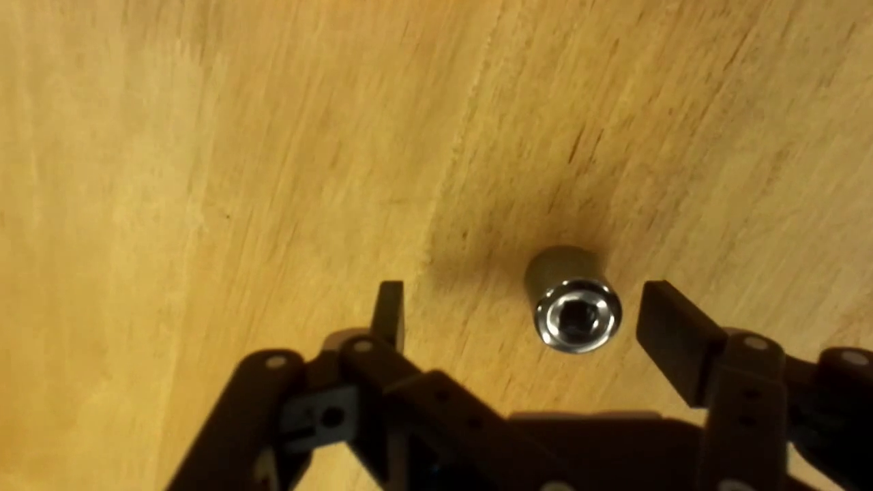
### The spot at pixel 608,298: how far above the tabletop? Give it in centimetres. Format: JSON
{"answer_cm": 2.4}

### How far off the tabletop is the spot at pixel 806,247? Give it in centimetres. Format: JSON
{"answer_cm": 0.0}

